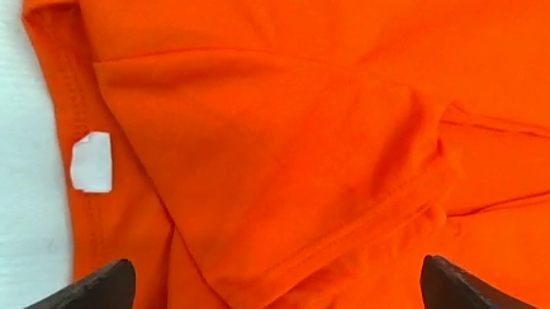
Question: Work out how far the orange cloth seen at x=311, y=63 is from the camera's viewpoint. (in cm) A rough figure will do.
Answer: 25 cm from the camera.

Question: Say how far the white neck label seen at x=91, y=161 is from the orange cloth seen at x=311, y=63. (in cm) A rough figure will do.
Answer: Around 12 cm.

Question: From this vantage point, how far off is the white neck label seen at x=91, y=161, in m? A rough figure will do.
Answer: 0.22 m or so.

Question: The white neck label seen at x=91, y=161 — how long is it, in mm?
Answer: Somewhere around 26 mm.

